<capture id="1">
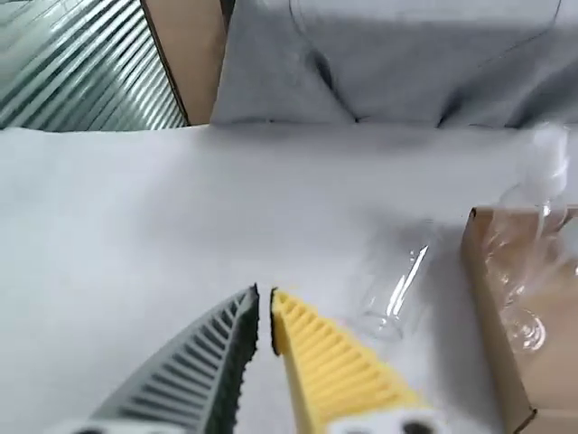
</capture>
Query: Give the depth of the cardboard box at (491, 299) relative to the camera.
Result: 10.8 inches
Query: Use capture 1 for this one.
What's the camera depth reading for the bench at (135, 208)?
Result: 16.8 inches
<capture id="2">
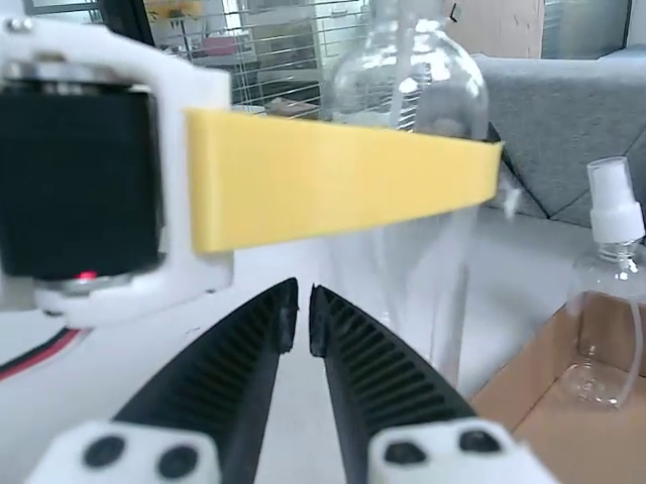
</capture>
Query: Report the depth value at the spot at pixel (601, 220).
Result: 9.3 inches
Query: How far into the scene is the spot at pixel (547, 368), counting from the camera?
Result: 11.1 inches
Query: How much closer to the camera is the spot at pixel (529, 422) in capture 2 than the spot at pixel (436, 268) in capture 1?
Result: 2.9 inches
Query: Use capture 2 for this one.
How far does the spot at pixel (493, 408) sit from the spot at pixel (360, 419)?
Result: 7.2 inches
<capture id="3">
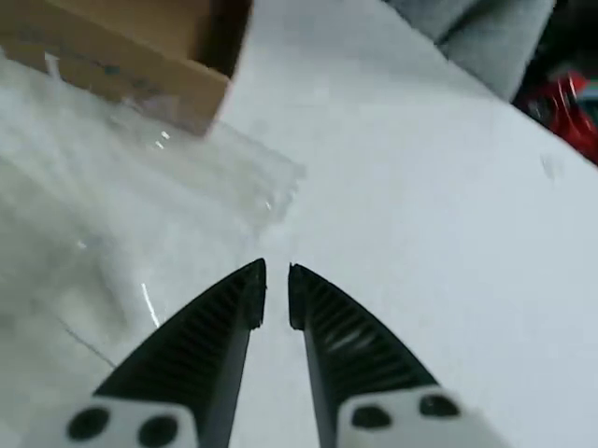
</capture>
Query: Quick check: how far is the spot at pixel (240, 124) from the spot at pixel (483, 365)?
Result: 9.4 inches
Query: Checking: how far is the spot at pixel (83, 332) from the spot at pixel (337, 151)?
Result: 8.1 inches
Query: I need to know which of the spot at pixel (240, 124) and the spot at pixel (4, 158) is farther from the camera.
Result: The spot at pixel (240, 124)
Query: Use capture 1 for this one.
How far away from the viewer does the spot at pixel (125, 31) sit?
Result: 33.7 inches
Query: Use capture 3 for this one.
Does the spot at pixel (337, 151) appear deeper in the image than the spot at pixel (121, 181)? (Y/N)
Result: Y
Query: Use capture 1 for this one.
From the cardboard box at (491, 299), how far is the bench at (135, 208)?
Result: 13.4 inches
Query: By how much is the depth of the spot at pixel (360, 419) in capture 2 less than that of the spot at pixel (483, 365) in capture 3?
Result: 8.1 inches
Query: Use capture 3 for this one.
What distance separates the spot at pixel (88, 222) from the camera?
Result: 8.8 inches
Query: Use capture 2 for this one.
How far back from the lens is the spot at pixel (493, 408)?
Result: 9.7 inches
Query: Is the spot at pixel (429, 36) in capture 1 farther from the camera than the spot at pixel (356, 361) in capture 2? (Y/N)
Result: Y
